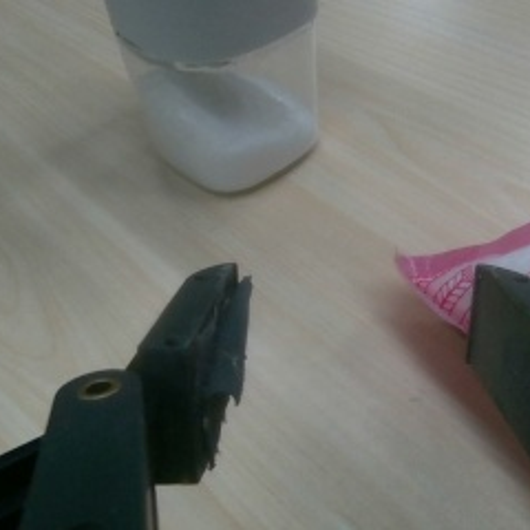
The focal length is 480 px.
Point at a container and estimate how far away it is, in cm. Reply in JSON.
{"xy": [219, 54], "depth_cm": 17.2}
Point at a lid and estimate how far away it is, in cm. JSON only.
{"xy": [193, 32], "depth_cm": 16.3}
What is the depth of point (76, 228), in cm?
21.7
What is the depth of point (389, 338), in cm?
17.9
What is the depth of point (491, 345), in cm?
8.6
